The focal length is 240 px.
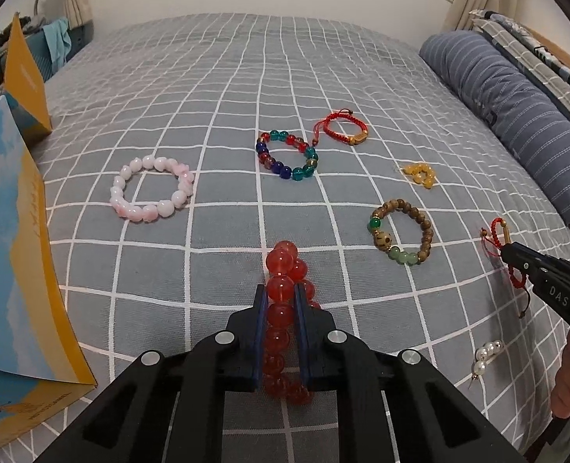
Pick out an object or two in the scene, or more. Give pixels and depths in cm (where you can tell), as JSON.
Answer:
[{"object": "brown wooden bead bracelet", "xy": [402, 231]}, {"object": "red cord bracelet", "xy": [342, 129]}, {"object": "multicoloured glass bead bracelet", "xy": [287, 155]}, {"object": "red bead bracelet", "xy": [283, 292]}, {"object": "pink bead bracelet", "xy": [152, 192]}, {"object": "grey checked bedspread", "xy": [223, 96], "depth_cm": 28.1}]

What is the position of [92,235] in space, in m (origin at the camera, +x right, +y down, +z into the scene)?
(-0.140, 0.002, 0.134)

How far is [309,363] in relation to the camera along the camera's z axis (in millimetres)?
66

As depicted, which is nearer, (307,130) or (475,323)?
(475,323)

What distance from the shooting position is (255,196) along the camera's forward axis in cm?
17.5

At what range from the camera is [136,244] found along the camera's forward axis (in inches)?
5.39

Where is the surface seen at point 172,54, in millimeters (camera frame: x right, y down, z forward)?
(-278, -448, 435)

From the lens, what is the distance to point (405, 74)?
559mm

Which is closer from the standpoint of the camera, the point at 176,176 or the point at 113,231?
the point at 113,231

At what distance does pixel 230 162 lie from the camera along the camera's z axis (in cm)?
19.5

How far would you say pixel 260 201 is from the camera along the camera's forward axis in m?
0.17

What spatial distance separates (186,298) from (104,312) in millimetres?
56

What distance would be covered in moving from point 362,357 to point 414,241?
0.13 metres

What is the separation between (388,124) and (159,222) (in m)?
0.31

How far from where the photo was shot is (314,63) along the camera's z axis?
17.40 inches

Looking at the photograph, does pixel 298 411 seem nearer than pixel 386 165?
Yes

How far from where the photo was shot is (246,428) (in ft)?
0.30

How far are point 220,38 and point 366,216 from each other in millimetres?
706
